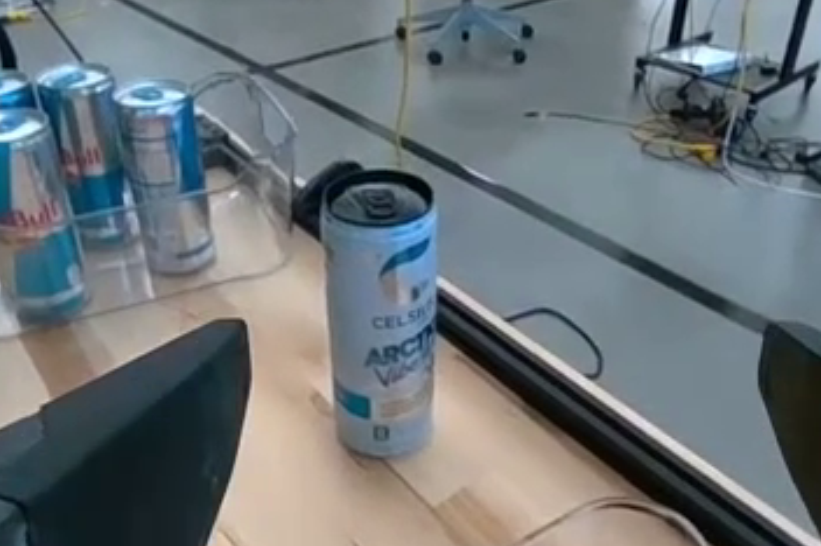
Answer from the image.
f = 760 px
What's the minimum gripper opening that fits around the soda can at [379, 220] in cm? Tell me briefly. Somewhere near 5.5 cm.
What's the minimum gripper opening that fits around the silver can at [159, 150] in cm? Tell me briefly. Somewhere near 5.0 cm.
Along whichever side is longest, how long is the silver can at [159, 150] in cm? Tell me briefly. About 14.2 cm, I think.
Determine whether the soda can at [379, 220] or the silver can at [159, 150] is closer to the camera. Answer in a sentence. That would be the soda can.
